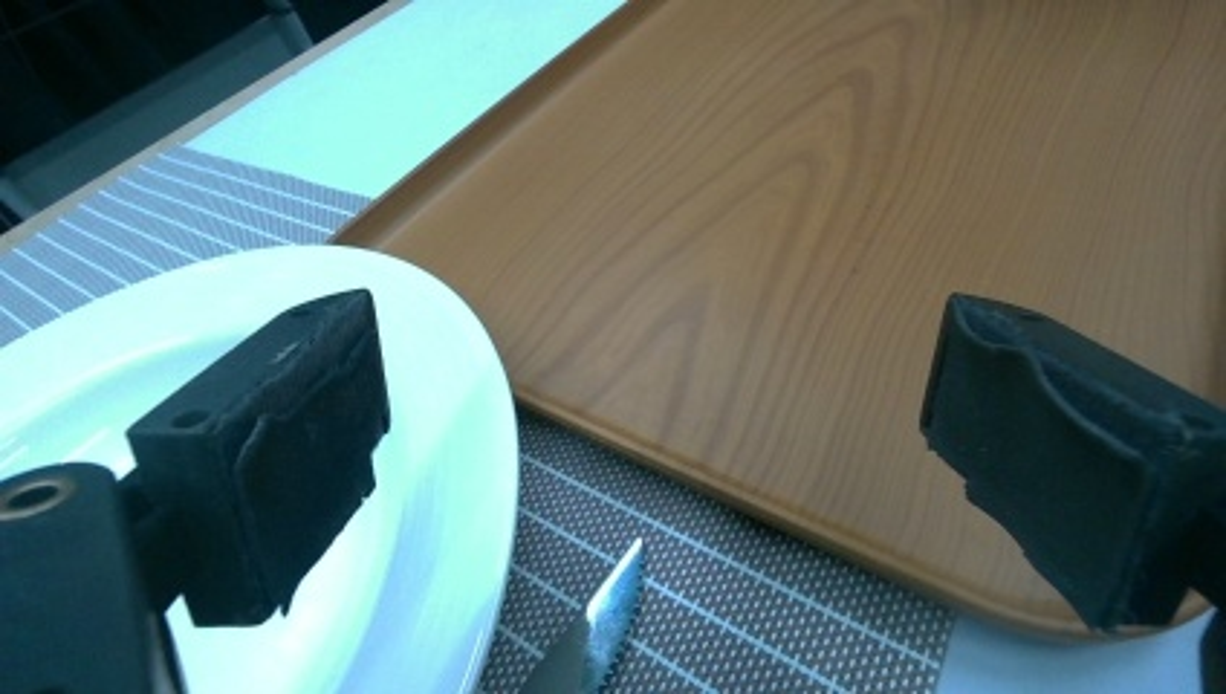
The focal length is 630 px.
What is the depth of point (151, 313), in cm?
19.9
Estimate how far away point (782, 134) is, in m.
0.24
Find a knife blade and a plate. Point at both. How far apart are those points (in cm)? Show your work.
Knife blade: at (573, 669), depth ≈ 12.8 cm
Plate: at (386, 628), depth ≈ 11.7 cm
Offset in the image plane ≈ 3.7 cm
Depth offset = 12.8 - 11.7 = 1.1 cm
Straight-line distance = sqrt(offset in the image plane^2 + depth offset^2) = sqrt(3.7^2 + 1.1^2) = 3.9 cm
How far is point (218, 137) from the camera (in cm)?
38.0
